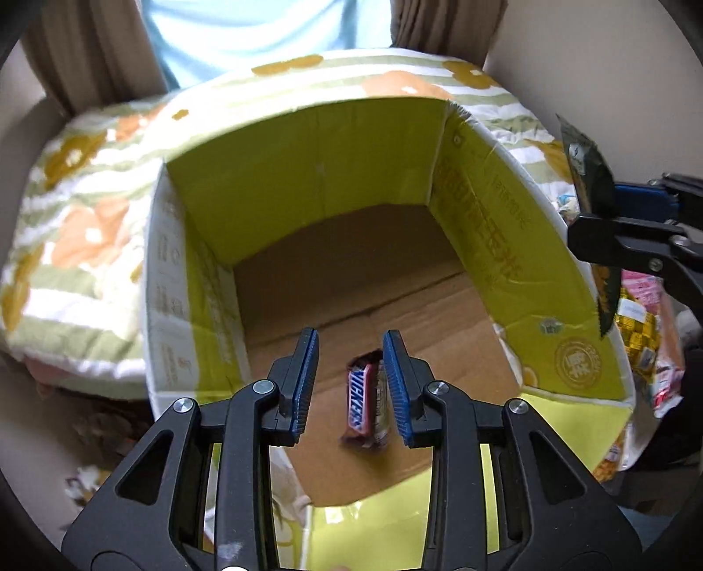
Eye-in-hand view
is pixel <549, 263> behind the open yellow-green cardboard box seen at <317, 185> depth-wise

No

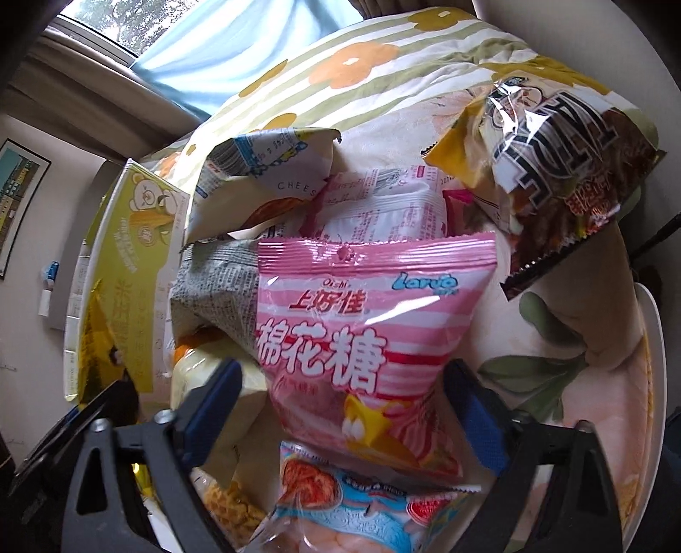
is the grey printed bag seen at <212, 289> behind the pink marshmallow bag seen at <362, 332> depth-wise

Yes

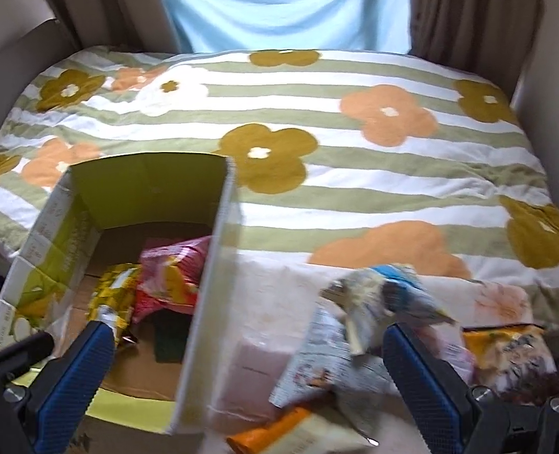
is the green-striped flowered quilt seen at <350, 150> behind the pink bag seen at <172, 270> depth-wise

Yes

